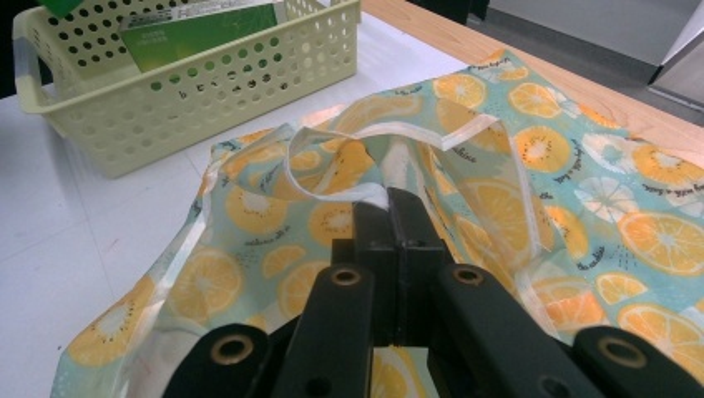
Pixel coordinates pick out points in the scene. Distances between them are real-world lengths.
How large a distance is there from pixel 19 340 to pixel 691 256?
0.443 metres

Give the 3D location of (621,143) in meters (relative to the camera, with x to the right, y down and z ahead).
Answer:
(0.231, -0.047, 0.306)

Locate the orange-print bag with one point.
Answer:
(498, 208)

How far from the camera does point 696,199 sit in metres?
0.266

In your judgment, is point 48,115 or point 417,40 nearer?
point 48,115

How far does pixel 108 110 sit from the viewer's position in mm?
276

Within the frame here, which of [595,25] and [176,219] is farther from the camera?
[595,25]

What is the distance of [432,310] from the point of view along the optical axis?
7.8 centimetres

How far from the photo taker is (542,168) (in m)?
0.296

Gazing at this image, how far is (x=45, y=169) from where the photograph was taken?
0.333 metres

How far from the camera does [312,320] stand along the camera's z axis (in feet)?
0.197

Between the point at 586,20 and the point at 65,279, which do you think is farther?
the point at 586,20

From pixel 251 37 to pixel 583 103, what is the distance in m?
0.337

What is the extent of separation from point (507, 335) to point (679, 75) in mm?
1863

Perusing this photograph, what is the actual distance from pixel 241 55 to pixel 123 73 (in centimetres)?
21.7

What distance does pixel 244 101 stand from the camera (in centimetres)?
34.3

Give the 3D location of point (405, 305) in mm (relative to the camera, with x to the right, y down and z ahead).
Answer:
(12, 24, 81)

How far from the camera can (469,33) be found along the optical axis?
0.480 meters
